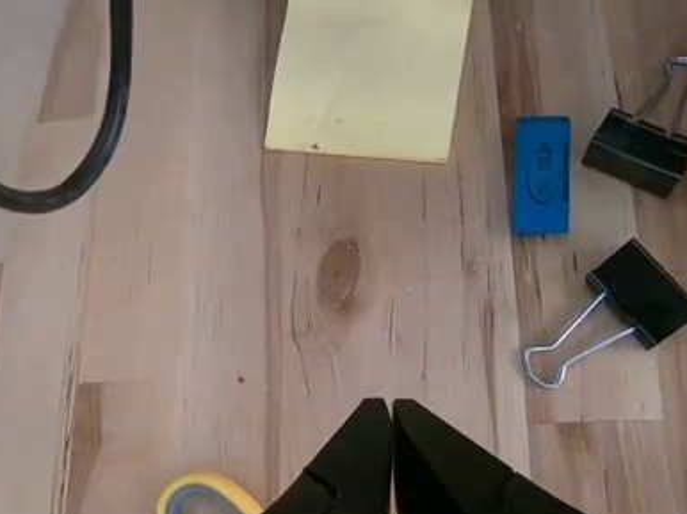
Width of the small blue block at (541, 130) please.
approximately 0.019 metres
